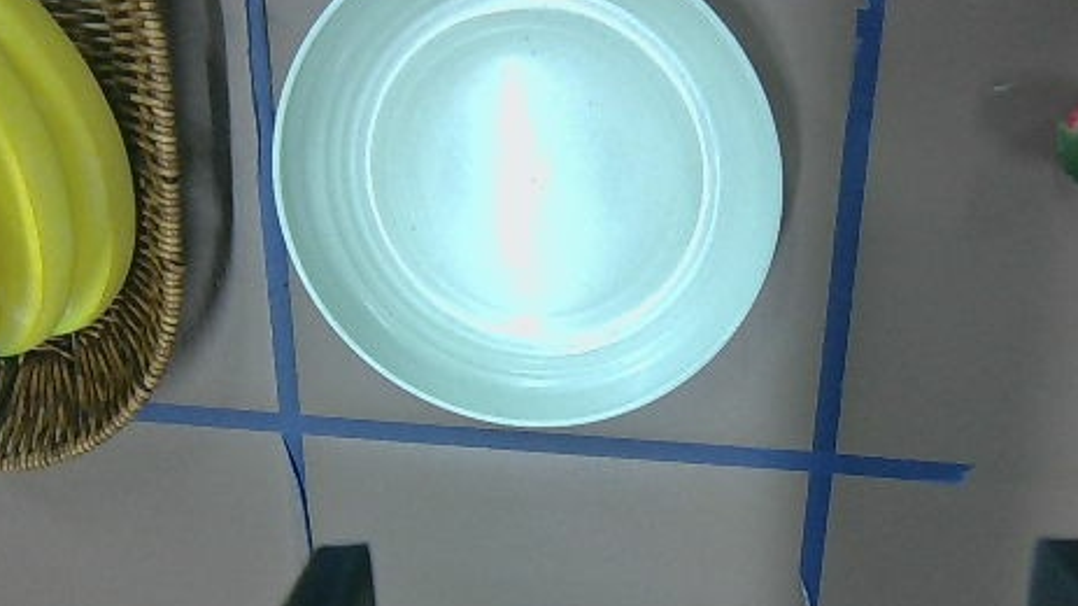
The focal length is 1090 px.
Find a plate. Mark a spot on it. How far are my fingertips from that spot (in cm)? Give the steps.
Where the fingertips would meet: pixel (699, 566), depth ≈ 15.9 cm
Plate: pixel (527, 175), depth ≈ 43.4 cm
Ahead = object depth − fingertip depth = 43.4 − 15.9 = 27.5 cm
Right of the fingertips ≈ -4.9 cm
Down from the fingertips ≈ -8.9 cm
Straight-line distance = √(ahead² + right² + down²) = √(27.5² + (-4.9)² + (-8.9)²) = 29.3 cm
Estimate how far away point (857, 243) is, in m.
0.44
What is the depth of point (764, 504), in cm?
48.1
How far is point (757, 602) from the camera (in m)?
0.50
